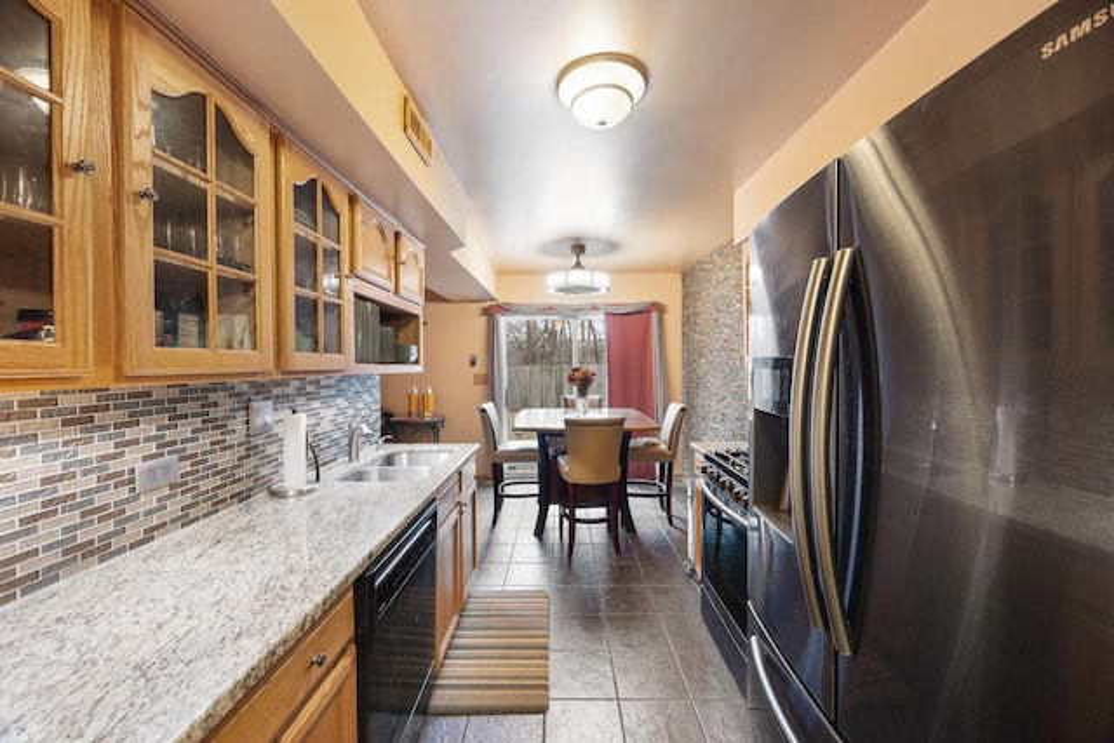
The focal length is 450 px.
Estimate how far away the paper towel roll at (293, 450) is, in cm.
166.4
